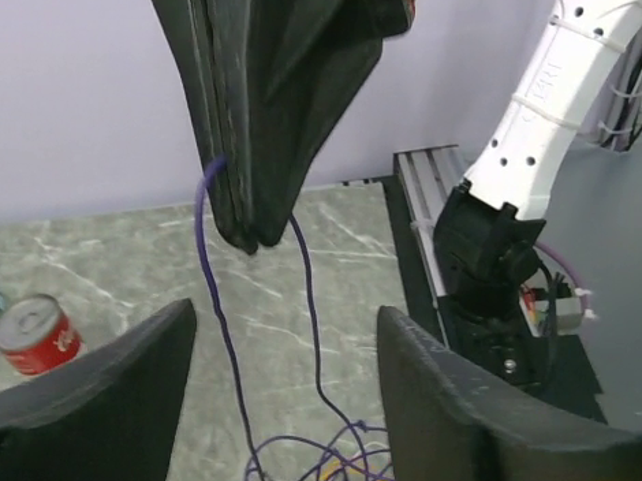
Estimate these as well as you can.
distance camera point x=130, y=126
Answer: 72.6 cm
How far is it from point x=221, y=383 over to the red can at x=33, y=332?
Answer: 18.4 cm
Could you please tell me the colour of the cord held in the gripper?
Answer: Purple
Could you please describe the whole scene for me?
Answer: A dark gripper holds a purple cord above a grey-green, marbled surface, with more of the cord lying in loose loops below. A red can stands on the left, and a white and black robot arm is on the right. Behind the surface is a plain, pale wall.
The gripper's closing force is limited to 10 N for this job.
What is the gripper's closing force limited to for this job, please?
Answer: The closing force is limited to 10 N.
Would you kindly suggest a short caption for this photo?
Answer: Robot gripper handling a cord
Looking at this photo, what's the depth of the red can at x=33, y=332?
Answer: 48.2 cm
